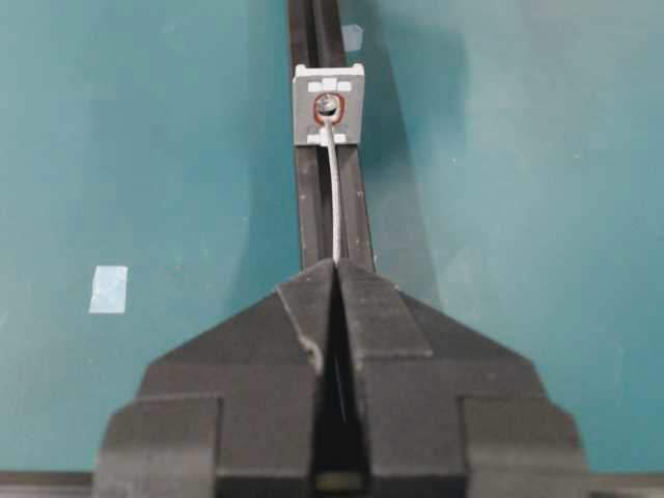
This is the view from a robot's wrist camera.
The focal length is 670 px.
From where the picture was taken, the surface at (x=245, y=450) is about 3 inches away.
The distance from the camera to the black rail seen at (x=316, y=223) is 7 inches.
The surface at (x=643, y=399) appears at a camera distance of 8 inches.
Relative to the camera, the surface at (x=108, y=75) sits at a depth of 11 inches.
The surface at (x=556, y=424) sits 3 inches from the camera.
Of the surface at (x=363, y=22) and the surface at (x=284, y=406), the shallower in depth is the surface at (x=284, y=406).
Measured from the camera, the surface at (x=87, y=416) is 8 inches away.
